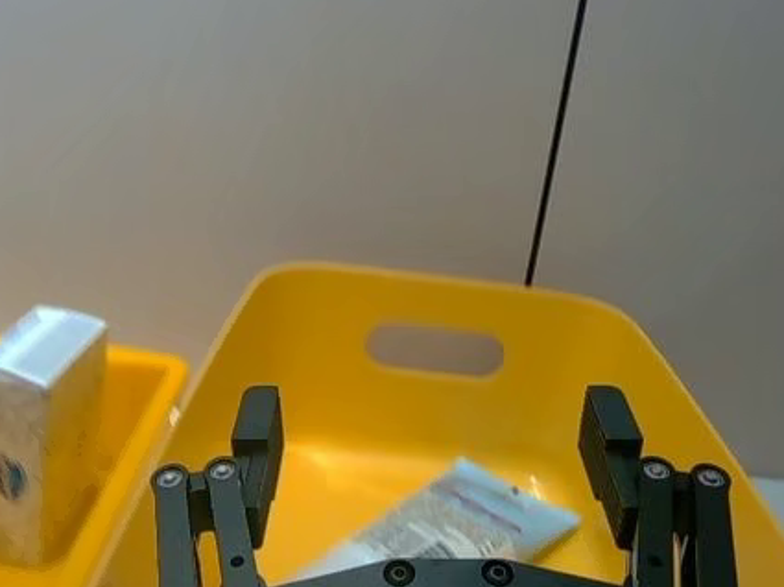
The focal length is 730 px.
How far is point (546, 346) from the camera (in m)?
0.412
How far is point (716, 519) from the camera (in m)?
0.138
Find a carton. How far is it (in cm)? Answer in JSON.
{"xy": [35, 384], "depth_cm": 28.9}
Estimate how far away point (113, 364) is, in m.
0.373
